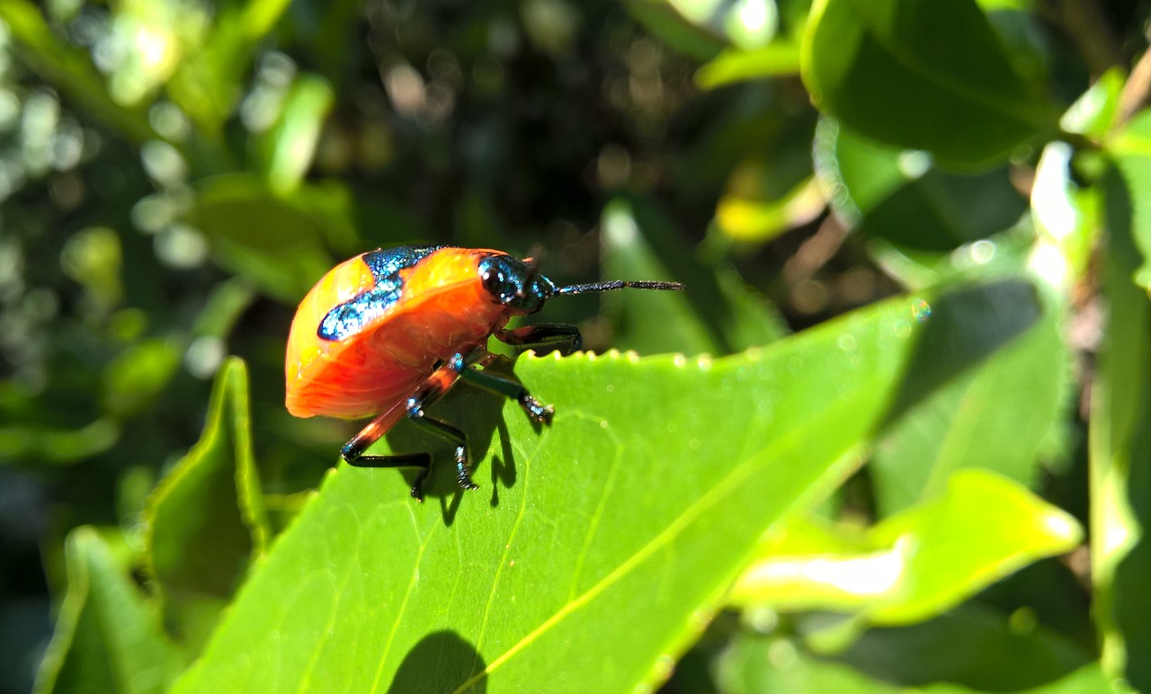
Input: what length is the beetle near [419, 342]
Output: 0.018 m
